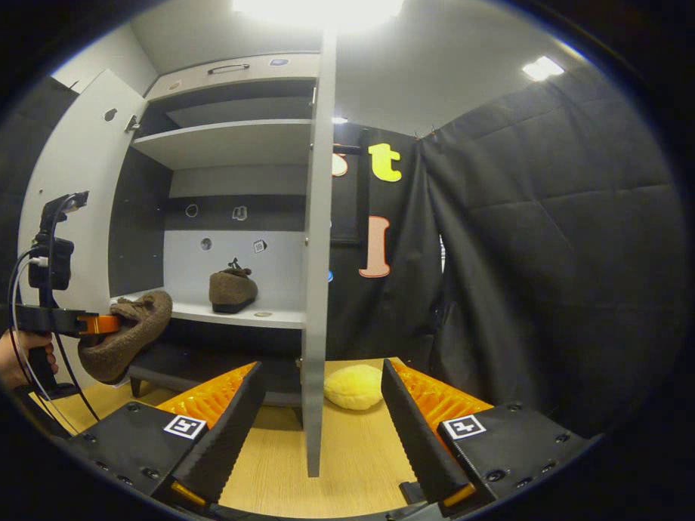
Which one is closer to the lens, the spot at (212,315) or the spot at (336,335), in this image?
The spot at (212,315).
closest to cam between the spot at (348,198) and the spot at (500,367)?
The spot at (500,367).
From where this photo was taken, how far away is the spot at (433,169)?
Approx. 108.5 cm.
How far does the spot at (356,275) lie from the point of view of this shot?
Approx. 100.7 cm.
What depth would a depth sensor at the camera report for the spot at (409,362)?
Approx. 105.3 cm.
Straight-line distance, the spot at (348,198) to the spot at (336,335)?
Approx. 67.3 cm.
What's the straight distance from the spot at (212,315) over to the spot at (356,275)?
Approx. 67.8 cm.
